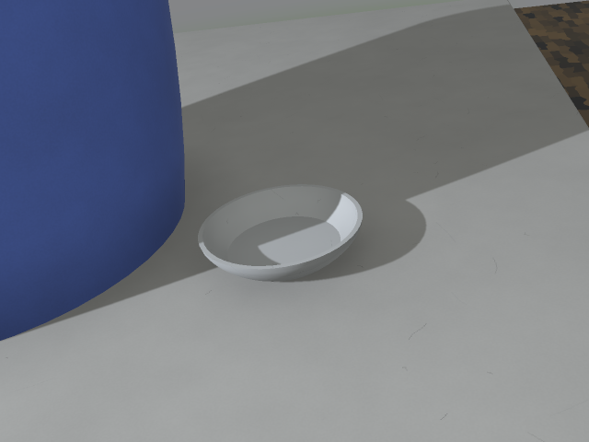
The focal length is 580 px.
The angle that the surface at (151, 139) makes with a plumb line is 8 deg.
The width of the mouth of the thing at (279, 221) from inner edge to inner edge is 6.9 cm.
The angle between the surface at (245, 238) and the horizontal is 0 deg.
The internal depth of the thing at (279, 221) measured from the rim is 1.2 cm.
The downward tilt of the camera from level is 29 deg.
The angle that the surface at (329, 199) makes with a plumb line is 30 deg.
